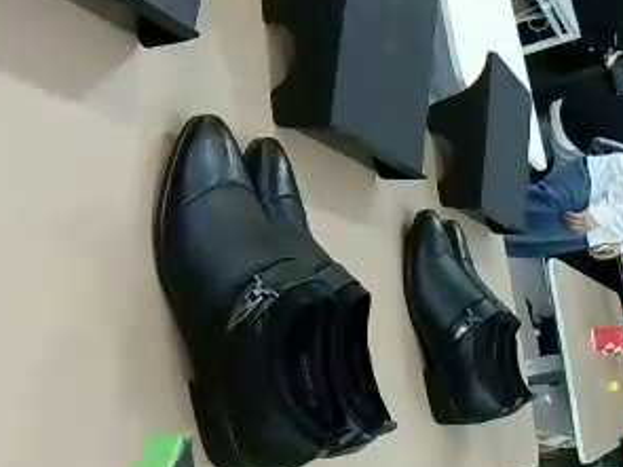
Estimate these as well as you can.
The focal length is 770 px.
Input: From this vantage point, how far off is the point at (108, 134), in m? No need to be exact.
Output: 0.53 metres
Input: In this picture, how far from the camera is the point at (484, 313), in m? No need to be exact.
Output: 0.89 metres
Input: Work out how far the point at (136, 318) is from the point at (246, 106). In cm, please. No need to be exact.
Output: 26 centimetres
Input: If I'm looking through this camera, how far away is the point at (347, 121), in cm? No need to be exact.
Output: 72 centimetres
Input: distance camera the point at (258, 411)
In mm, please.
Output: 503 millimetres
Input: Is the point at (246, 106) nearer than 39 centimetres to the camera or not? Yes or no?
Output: no
